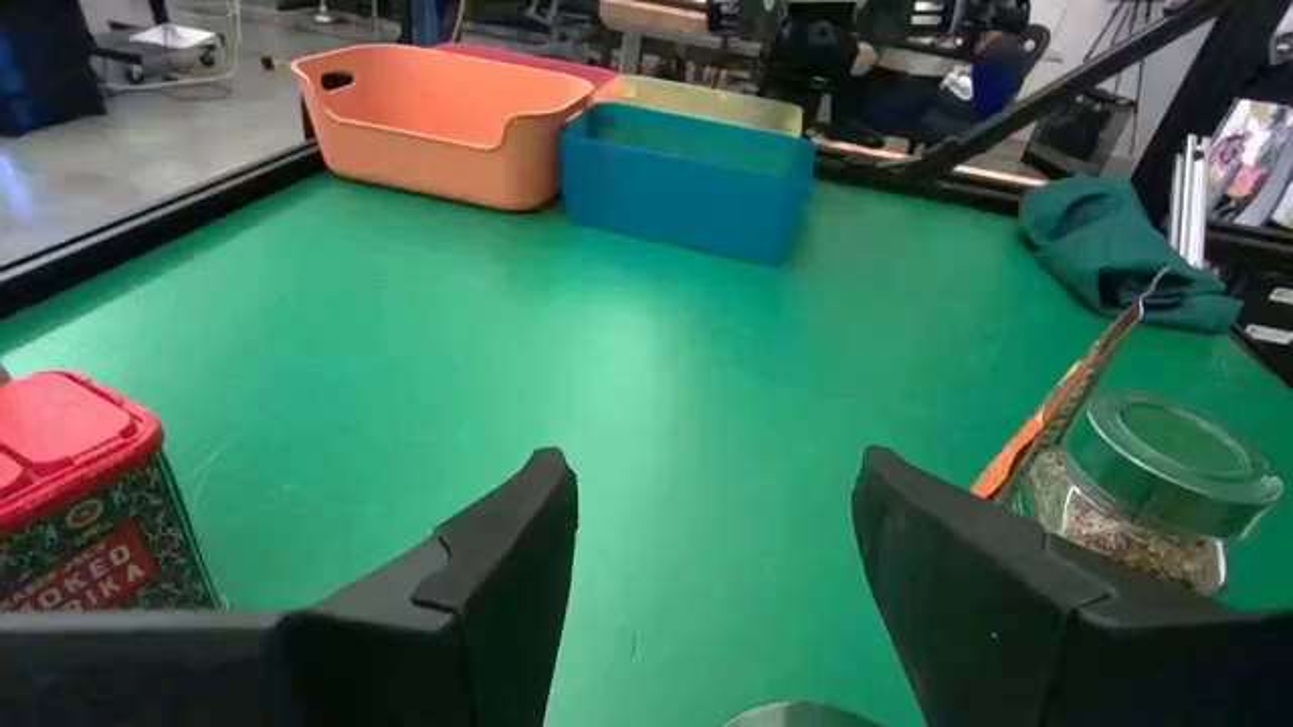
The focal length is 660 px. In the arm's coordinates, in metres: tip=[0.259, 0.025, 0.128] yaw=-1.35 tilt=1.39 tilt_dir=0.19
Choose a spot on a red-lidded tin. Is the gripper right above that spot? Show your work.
Red-lidded tin: at (102, 552)
Spot straight below the gripper: below the image
Offset right in the image: about -0.141 m
Offset up in the image: about 0.033 m
Image right, in the arm's axes = (cos(yaw), sin(yaw)) = (cos(-1.35), sin(-1.35)) = (0.219, -0.976)
Image up, in the arm's axes = (-sin(yaw), cos(yaw)) = (0.976, 0.219)
Move = offset right * image right + offset up * image up = -0.141 * (0.219, -0.976) + 0.033 * (0.976, 0.219) = (0.001, 0.145) m
Target = tip + move = (0.259, 0.025) + (0.001, 0.145) = (0.260, 0.170) m
Distance to move = sqrt(0.001^2 + 0.145^2) = 0.145 m
Lined up (within 0.02 m)? 0.145 >= 0.02, so no
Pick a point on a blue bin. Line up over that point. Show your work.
Blue bin: at (693, 182)
Spot straight below the gripper: below the image
Offset right in the image: about 0.027 m
Offset up in the image: about 0.398 m
Image right, in the arm's axes = (cos(yaw), sin(yaw)) = (cos(-1.35), sin(-1.35)) = (0.219, -0.976)
Image up, in the arm's axes = (-sin(yaw), cos(yaw)) = (0.976, 0.219)
Move = offset right * image right + offset up * image up = 0.027 * (0.219, -0.976) + 0.398 * (0.976, 0.219) = (0.394, 0.061) m
Target = tip + move = (0.259, 0.025) + (0.394, 0.061) = (0.653, 0.086) m
Distance to move = sqrt(0.394^2 + 0.061^2) = 0.399 m
Lined up already (within 0.02 m)? 0.399 >= 0.02, so no
